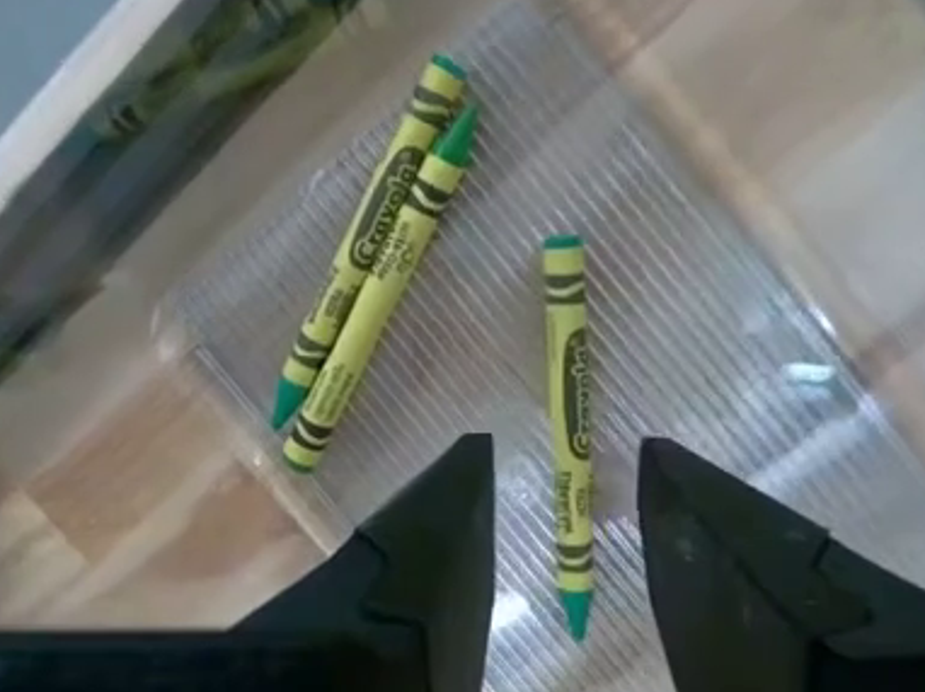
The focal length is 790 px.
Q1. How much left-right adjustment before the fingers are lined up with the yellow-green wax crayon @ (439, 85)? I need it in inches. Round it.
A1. Left: 1 inch

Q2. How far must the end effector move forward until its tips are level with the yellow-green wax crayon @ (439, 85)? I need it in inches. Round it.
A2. Approximately 3 inches

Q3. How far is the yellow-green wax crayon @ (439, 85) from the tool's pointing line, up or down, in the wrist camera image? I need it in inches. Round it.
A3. Up: 2 inches

